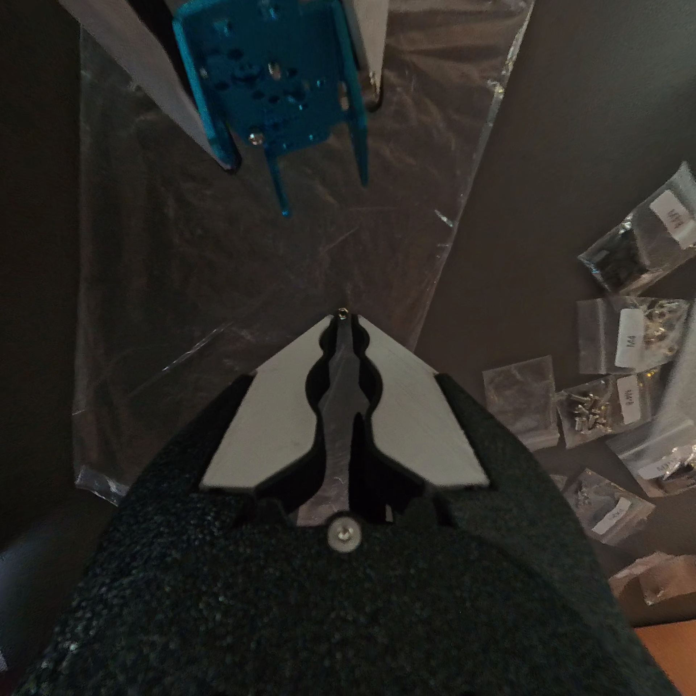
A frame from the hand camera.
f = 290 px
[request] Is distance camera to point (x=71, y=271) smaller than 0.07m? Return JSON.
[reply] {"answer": false}
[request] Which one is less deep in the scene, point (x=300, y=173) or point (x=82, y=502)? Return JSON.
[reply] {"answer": "point (x=300, y=173)"}
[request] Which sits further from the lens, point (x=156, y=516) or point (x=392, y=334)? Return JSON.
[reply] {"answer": "point (x=392, y=334)"}
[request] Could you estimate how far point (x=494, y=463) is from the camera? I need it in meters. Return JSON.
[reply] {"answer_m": 0.068}
